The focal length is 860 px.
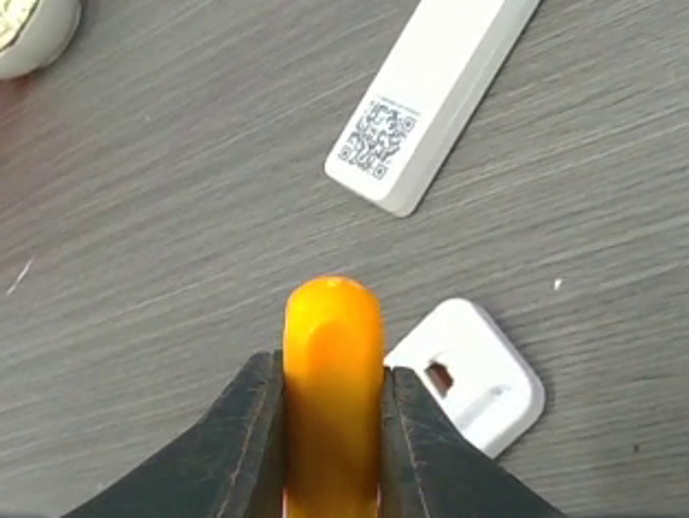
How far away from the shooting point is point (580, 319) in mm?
265

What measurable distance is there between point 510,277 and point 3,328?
29.3cm

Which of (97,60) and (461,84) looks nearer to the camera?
(461,84)

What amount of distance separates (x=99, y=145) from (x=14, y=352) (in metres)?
0.116

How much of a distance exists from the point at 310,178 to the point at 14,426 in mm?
199

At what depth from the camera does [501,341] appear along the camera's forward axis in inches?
10.31

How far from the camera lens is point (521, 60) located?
311 mm

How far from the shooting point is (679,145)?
26.5cm

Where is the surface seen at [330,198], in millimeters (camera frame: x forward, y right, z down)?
(345, -6, -24)

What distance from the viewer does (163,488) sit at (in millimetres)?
88

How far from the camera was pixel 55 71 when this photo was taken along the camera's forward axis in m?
0.512

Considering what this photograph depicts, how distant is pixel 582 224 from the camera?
275 millimetres

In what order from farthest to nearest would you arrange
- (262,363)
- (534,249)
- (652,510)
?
1. (534,249)
2. (652,510)
3. (262,363)

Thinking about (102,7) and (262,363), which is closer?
(262,363)

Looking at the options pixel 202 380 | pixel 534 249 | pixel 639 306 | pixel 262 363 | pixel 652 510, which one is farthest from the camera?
pixel 202 380

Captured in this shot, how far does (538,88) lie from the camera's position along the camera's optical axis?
0.303m

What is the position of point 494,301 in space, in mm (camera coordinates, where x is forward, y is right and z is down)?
(285, 50, 14)

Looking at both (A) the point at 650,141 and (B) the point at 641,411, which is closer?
(B) the point at 641,411

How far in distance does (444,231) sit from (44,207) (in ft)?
0.846

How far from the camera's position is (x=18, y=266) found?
0.466 m

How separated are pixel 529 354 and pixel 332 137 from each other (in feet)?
0.438

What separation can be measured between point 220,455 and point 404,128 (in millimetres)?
221

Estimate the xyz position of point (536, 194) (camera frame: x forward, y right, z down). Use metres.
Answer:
(0.289, 0.064, -0.022)
